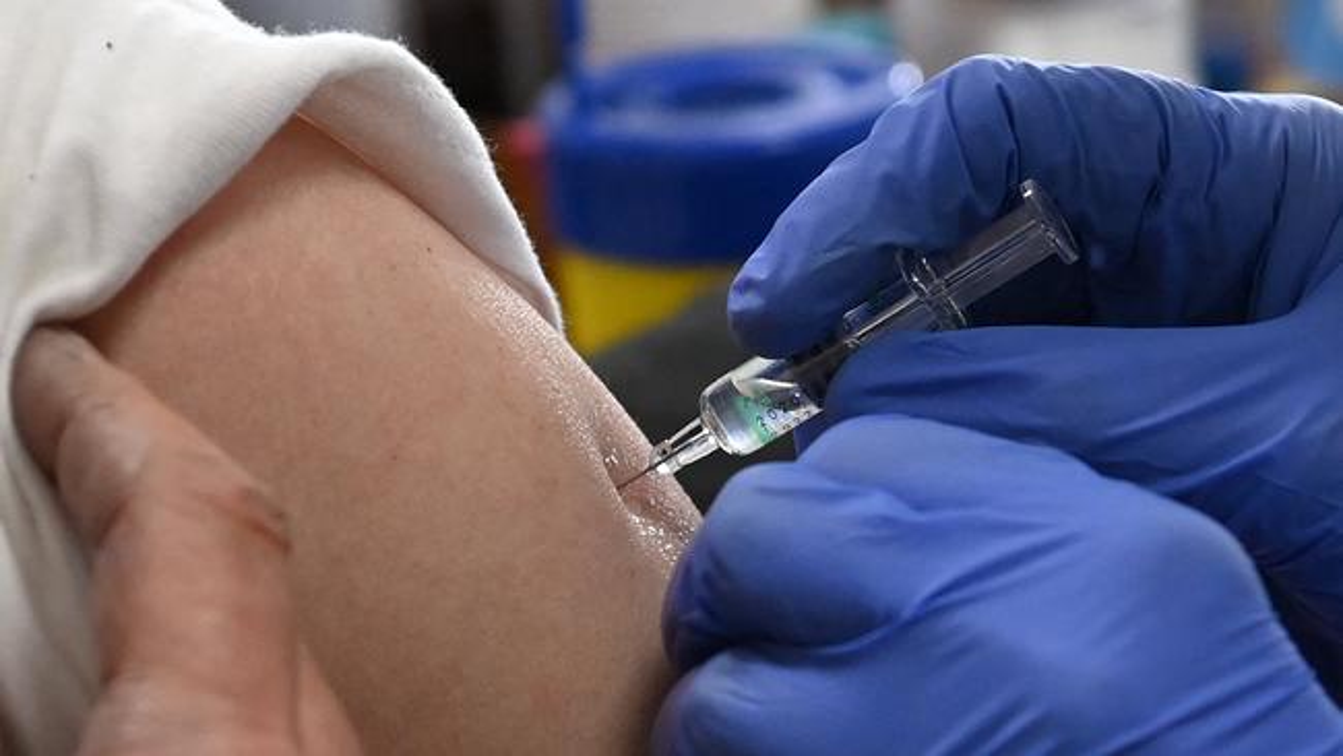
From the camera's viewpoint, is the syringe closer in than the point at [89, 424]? no
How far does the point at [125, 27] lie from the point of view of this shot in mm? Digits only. 478
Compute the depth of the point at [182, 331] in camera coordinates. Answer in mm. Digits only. 470
